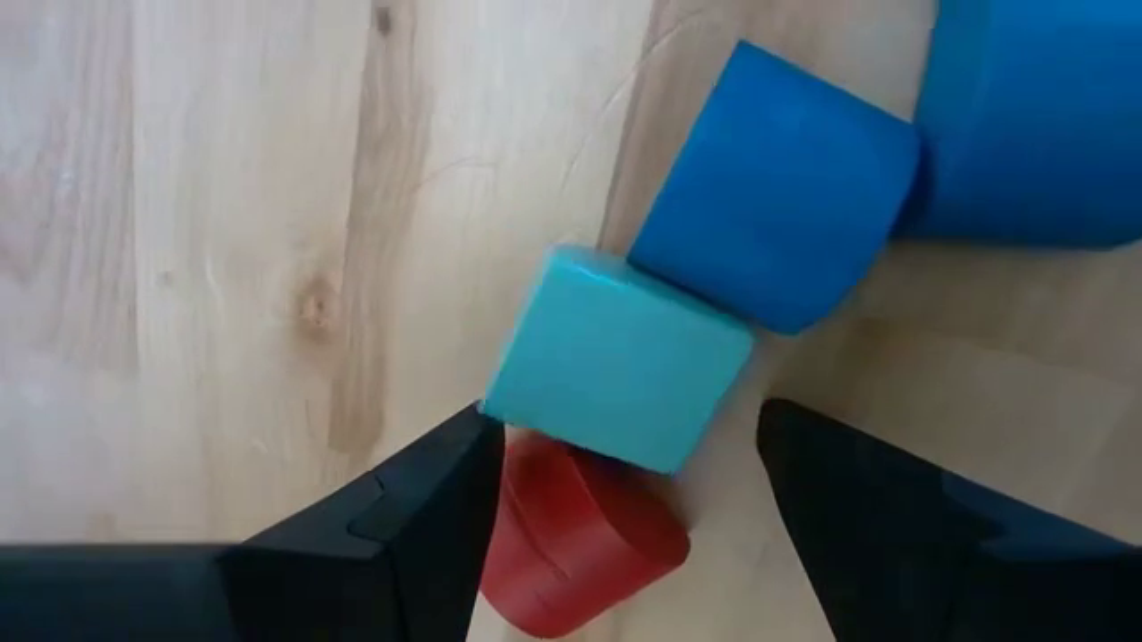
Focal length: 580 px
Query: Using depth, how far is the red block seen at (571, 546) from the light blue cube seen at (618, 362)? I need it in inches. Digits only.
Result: 1.2
